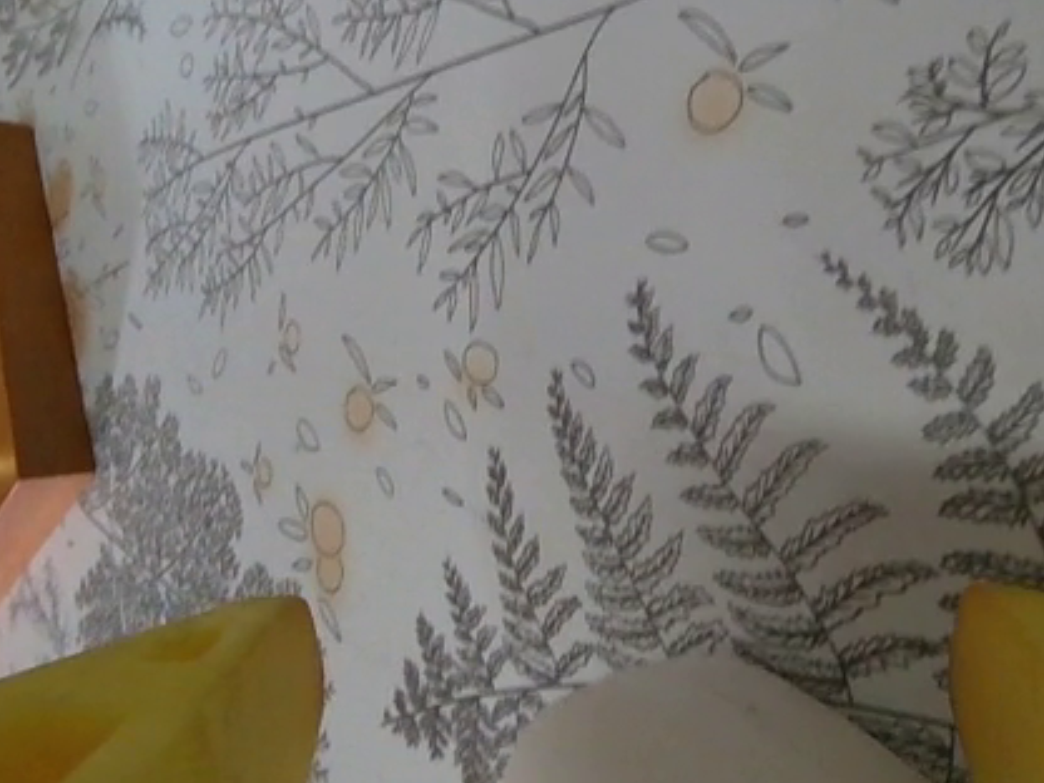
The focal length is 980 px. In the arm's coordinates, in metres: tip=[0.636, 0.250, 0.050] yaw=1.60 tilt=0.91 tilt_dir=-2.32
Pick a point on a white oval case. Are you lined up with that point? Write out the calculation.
White oval case: pixel (744, 781)
Going straight down, the gripper lands at: (795, 596)
Error right in the image ≈ 0.008 m (measured in the arm's xy plane; from this camera angle, the point appears left of the landing spot)
Error up in the image ≈ -0.012 m
Image right, in the arm's axes = (cos(yaw), sin(yaw)) = (cos(1.60), sin(1.60)) = (-0.029, 1.000)
Image up, in the arm's axes = (-sin(yaw), cos(yaw)) = (-1.000, -0.029)
Move = error right × image right + error up × image up = 0.008 × (-0.029, 1.000) + (-0.012) × (-1.000, -0.029) = (0.012, 0.008) m
New position = tip + move = (0.636, 0.250) + (0.012, 0.008) = (0.648, 0.258) m
Length of the move = √(0.012² + 0.008²) = 0.014 m
Lined up (within 0.02 m)? 0.014 < 0.02, so yes
